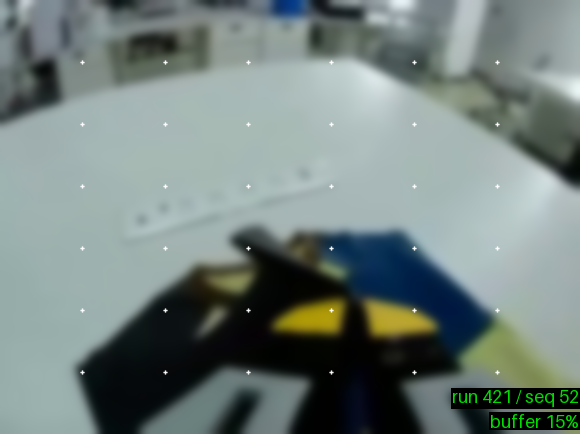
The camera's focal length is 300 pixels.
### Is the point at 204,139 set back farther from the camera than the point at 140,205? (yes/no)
yes

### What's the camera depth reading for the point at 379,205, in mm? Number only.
374

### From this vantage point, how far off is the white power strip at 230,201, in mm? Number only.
374

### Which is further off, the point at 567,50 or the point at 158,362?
point at 567,50

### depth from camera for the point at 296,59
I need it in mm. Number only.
2143

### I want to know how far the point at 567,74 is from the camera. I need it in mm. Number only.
2422

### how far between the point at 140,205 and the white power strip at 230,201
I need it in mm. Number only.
124

